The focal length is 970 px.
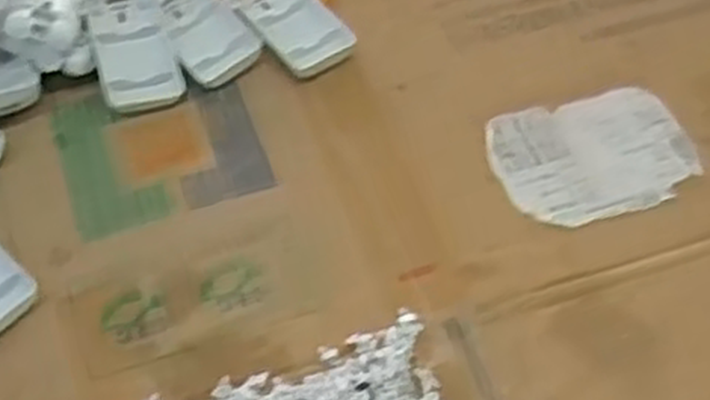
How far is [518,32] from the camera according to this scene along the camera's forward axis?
24.58 inches

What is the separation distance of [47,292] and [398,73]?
24.9cm

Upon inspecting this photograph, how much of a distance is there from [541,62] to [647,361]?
0.20m

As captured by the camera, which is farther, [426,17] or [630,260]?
[426,17]

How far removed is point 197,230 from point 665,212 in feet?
0.85

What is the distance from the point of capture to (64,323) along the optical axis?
495mm

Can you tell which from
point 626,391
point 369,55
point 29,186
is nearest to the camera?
point 626,391

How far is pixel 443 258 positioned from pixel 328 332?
7.7 cm

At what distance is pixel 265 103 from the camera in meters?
0.58

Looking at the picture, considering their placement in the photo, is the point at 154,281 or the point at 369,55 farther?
the point at 369,55

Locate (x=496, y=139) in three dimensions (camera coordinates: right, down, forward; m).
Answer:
(0.082, -0.035, 0.574)

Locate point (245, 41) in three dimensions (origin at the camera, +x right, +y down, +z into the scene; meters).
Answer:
(-0.067, -0.097, 0.592)

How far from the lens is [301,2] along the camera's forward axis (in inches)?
24.21

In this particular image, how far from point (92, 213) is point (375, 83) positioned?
0.19 m

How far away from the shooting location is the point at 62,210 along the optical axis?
21.04 inches

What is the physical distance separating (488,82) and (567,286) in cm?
14.6

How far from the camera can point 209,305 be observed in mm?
507

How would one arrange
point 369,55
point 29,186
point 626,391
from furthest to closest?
point 369,55 > point 29,186 > point 626,391

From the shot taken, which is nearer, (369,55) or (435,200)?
(435,200)

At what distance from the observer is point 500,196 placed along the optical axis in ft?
1.81

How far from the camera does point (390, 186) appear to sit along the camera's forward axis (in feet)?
1.82

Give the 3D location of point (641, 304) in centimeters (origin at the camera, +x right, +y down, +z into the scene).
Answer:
(14.9, 5.5, 51.4)

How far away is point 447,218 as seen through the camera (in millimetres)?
542
